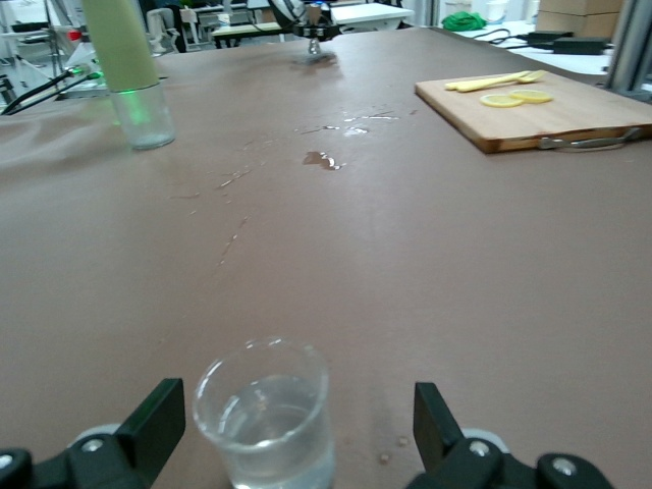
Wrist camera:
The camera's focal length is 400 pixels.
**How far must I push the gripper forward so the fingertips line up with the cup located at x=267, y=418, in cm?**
The fingertips would draw even with the cup located at x=267, y=418 after a forward move of 2.2 cm.

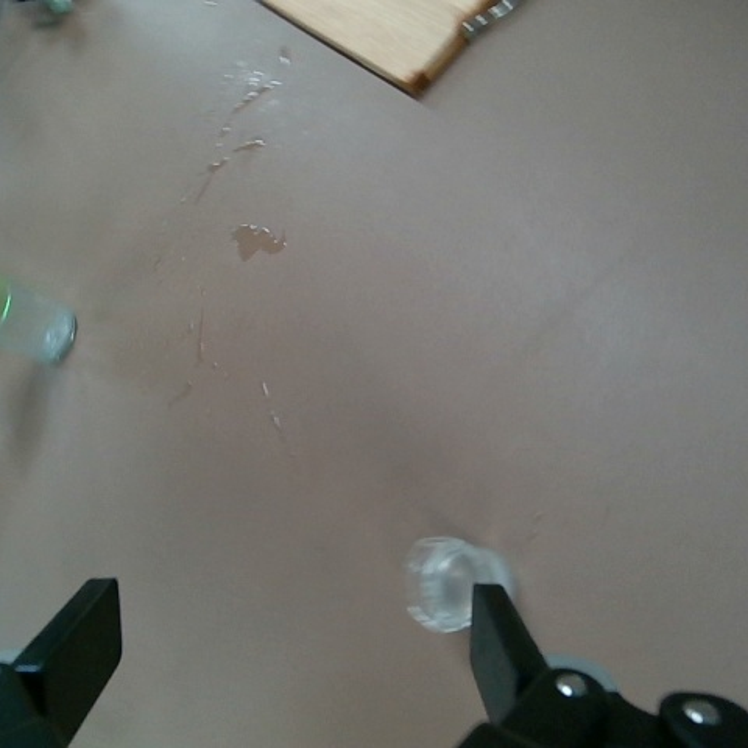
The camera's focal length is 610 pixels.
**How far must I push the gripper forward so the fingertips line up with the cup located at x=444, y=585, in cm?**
The fingertips would draw even with the cup located at x=444, y=585 after a forward move of 20.7 cm.

